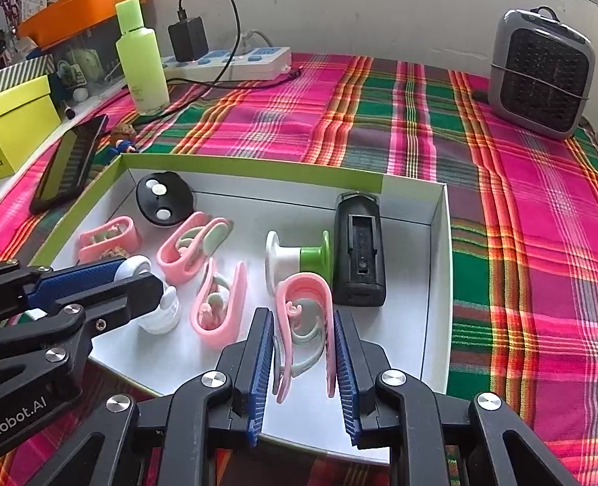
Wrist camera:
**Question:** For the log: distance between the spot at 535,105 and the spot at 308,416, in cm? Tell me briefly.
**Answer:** About 35.2 cm, straight-line.

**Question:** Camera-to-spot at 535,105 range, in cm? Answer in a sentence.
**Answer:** Its depth is about 24.3 cm.

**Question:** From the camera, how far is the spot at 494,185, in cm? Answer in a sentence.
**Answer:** It's about 21.4 cm away.

